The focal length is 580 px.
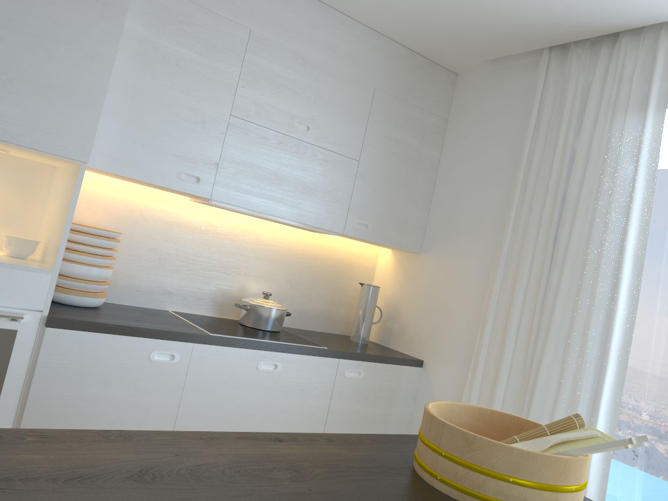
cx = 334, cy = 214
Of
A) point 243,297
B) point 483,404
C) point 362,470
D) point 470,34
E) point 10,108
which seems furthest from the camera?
point 243,297

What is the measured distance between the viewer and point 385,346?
3.59m

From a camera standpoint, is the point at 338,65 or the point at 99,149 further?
the point at 338,65

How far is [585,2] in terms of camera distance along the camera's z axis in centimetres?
249

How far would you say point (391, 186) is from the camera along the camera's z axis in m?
3.37

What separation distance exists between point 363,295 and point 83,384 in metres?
1.72

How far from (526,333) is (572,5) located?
1.50 meters

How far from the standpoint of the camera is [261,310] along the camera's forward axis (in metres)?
3.05

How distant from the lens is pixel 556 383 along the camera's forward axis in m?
2.52

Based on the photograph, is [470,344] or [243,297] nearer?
[470,344]

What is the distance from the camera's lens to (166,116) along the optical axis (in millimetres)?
2595

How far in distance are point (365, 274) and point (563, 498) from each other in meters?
2.63

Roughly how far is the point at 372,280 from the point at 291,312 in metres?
0.63

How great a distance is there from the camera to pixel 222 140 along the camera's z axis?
9.04 ft

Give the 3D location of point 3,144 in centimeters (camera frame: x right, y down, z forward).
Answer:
(-122, -26, 213)

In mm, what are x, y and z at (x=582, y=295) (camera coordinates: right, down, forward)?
(1084, 356, 2515)

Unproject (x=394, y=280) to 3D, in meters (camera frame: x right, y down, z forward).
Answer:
(0.38, 0.42, 3.66)

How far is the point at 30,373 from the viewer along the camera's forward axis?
2171 mm

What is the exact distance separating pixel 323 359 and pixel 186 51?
63.8 inches

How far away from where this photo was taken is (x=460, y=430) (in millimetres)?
1216

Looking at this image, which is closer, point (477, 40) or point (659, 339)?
point (659, 339)

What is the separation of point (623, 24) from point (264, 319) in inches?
88.0

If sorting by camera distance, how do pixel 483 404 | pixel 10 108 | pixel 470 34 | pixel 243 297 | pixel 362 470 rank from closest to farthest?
1. pixel 362 470
2. pixel 10 108
3. pixel 483 404
4. pixel 470 34
5. pixel 243 297
